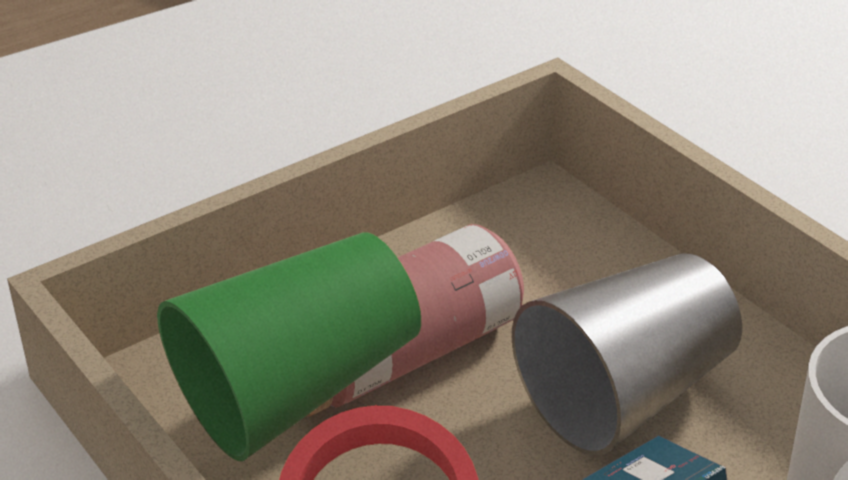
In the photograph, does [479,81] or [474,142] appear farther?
[479,81]

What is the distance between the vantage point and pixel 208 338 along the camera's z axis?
0.72 m

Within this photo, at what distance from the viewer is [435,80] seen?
1147 mm

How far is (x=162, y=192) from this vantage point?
103.5 cm

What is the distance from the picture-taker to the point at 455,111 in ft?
3.19

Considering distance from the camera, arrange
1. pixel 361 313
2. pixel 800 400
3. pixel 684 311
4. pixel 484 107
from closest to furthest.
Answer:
1. pixel 361 313
2. pixel 684 311
3. pixel 800 400
4. pixel 484 107

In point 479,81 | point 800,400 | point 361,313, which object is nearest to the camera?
point 361,313

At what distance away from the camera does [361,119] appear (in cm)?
110.5

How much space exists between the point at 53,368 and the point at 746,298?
1.369 feet

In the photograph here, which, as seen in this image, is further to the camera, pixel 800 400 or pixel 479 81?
pixel 479 81

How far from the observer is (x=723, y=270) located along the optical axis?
94.1 centimetres

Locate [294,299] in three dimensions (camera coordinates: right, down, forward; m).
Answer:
(-0.064, 0.029, 0.745)

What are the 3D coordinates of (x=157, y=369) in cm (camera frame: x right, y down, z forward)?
(-15.7, 7.6, 88.8)

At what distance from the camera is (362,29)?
3.971 feet

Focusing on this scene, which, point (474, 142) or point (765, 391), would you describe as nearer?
point (765, 391)

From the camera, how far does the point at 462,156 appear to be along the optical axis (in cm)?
99.8

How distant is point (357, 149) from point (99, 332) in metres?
0.19

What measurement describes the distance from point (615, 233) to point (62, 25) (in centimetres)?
184.9

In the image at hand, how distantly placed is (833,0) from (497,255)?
51.0 centimetres

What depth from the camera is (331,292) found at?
0.75 metres

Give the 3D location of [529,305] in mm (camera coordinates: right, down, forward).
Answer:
(57, 35, 813)

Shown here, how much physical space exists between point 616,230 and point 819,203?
14.3 centimetres

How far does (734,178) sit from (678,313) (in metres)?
0.14
